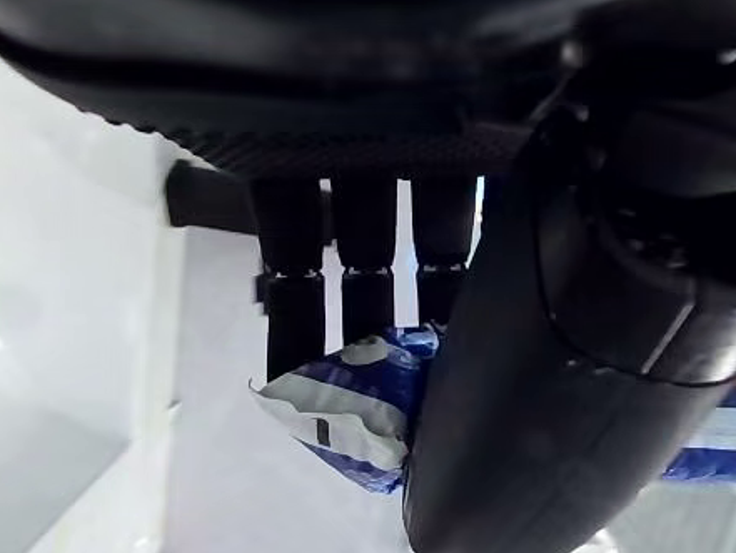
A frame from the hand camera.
Has the spot at column 424, row 321 got more than 20 centimetres of space between it and the camera?
A: No B: Yes
=> A
Verify: the spot at column 529, row 248 has smaller depth from the camera than the spot at column 196, row 510.
A: Yes B: No
=> A
Could you estimate how far the spot at column 489, row 468 is from the camera?
A: 6.3 centimetres B: 10.7 centimetres C: 3.7 centimetres
=> A
How far away does the spot at column 414, row 336 sit from the point where this was shot?
A: 11.6 centimetres B: 21.8 centimetres
=> A
What distance is the spot at column 488, row 151 from the camera at?
A: 74.6 centimetres B: 16.4 centimetres C: 7.7 centimetres D: 35.0 centimetres
=> C
